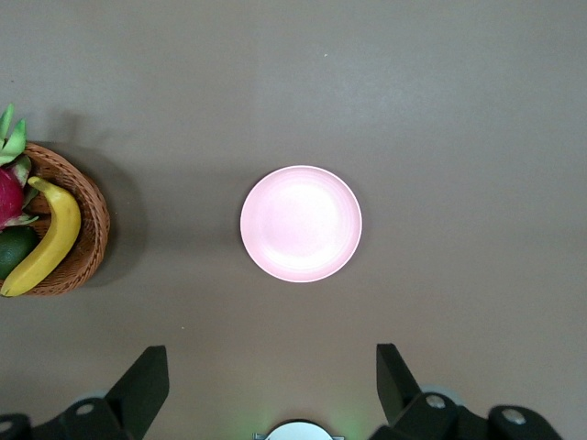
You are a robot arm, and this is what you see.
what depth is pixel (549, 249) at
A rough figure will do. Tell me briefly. Maybe 60 cm.
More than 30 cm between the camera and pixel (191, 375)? yes
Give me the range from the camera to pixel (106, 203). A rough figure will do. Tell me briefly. Maybe 59 cm.
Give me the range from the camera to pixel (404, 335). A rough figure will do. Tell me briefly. About 64 cm.
